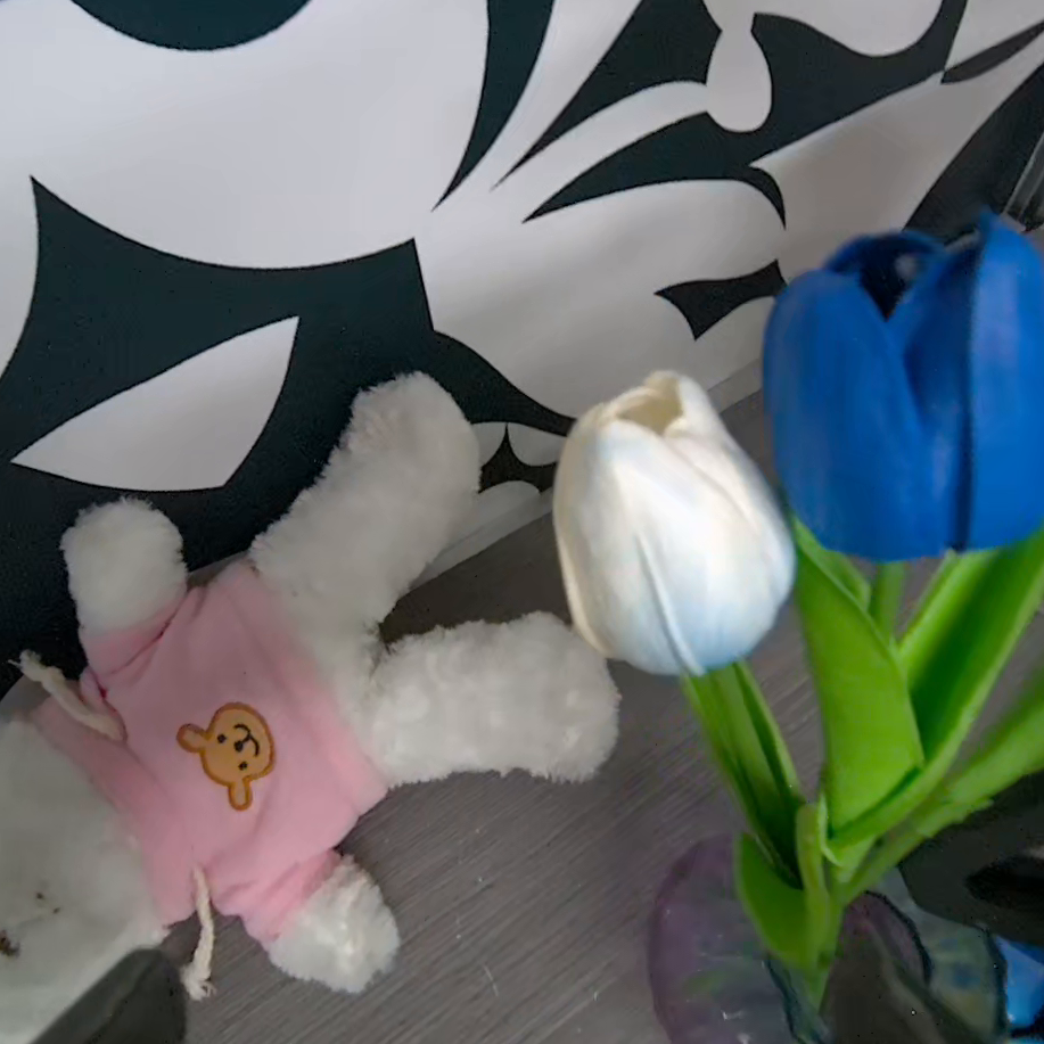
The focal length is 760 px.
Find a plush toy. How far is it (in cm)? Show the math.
Location: (186, 778)
Edges: (71, 528), (334, 988)
Apparent size = √((334 - 71)² + (988 - 528)²) = 530 px
Real size ≈ 20.6 cm
Depth = focal length × real size / apparent size = 760 × 20.6 / 530 = 29.5 cm
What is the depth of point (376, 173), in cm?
29.1
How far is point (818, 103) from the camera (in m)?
0.396
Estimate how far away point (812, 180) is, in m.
0.436
